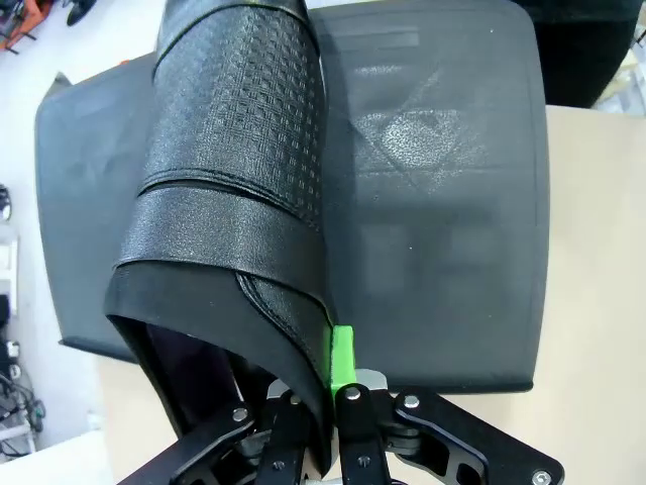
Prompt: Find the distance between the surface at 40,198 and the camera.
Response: 28.6 cm

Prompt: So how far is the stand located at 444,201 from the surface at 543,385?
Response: 19.2 cm

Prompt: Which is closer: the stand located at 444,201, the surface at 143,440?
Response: The stand located at 444,201

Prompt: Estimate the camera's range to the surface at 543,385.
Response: 25.7 cm

